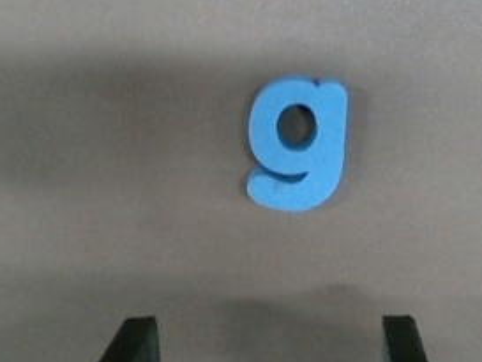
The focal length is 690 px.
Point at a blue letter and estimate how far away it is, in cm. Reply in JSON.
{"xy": [297, 175], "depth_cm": 16.8}
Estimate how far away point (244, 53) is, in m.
0.168
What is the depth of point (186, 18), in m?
0.166
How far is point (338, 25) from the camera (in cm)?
16.8
